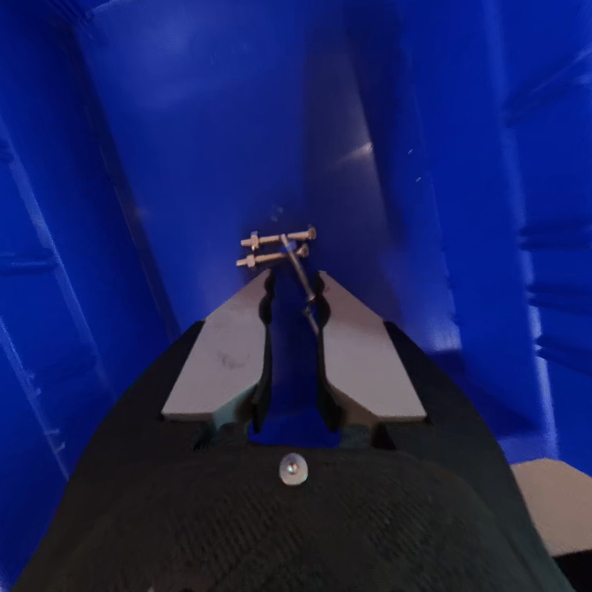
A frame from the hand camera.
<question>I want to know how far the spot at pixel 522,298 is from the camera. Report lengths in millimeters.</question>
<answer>~106 millimeters</answer>
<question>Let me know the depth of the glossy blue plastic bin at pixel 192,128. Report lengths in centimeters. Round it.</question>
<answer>~15 centimeters</answer>
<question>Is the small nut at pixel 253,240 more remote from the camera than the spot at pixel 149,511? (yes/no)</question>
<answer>Yes</answer>
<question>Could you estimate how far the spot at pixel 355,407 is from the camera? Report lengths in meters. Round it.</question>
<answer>~0.07 meters</answer>
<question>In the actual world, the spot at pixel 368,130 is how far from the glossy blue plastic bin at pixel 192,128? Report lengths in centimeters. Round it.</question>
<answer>~10 centimeters</answer>
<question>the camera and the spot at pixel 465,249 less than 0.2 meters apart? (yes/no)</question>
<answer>Yes</answer>
